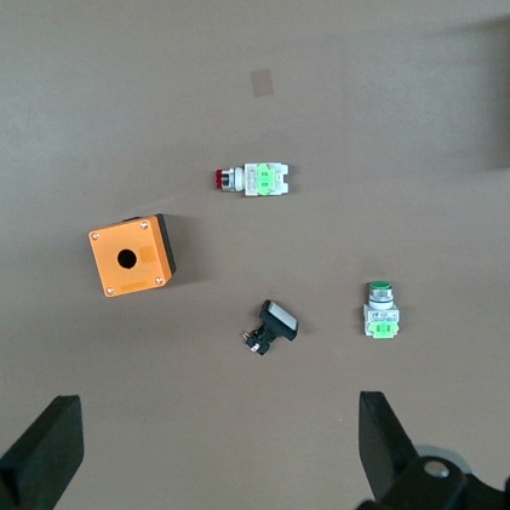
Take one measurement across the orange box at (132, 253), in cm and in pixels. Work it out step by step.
Real size ≈ 7.8 cm
Edge pixels: (124, 221), (141, 290)
Apparent size = √((141 − 124)² + (290 − 221)²) = 71 px
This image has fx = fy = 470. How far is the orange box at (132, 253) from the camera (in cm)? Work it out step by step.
Distance from the camera = focal length × real size ÷ apparent size = 470 × 7.8 ÷ 71 = 51.6 cm
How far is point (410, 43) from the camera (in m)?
0.533
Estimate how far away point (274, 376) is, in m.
0.597
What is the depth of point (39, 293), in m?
0.594
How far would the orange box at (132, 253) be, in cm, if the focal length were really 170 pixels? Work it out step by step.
Distance from the camera = focal length × real size ÷ apparent size = 170 × 7.8 ÷ 71 = 18.7 cm
